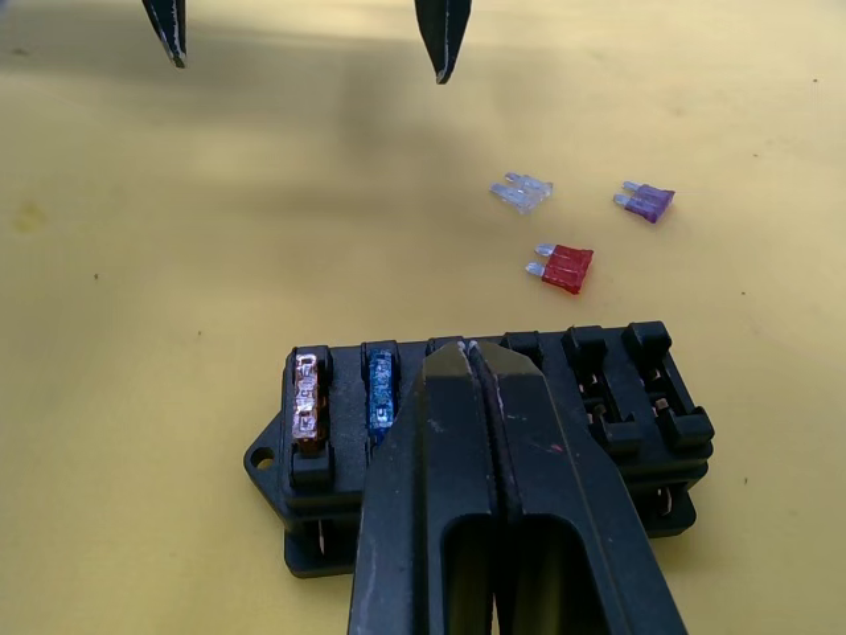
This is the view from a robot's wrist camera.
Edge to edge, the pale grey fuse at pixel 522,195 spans 1.9 cm.
